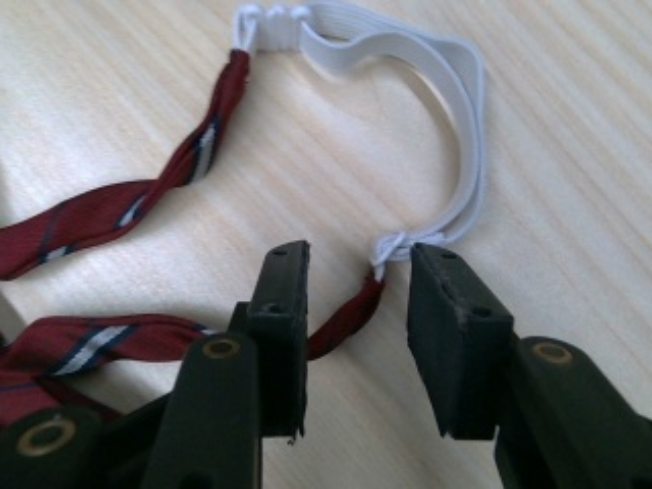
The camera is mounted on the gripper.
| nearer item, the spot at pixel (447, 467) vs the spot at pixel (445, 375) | spot at pixel (445, 375) |
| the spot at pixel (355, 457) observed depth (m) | 0.122 |
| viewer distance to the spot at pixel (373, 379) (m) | 0.123 |
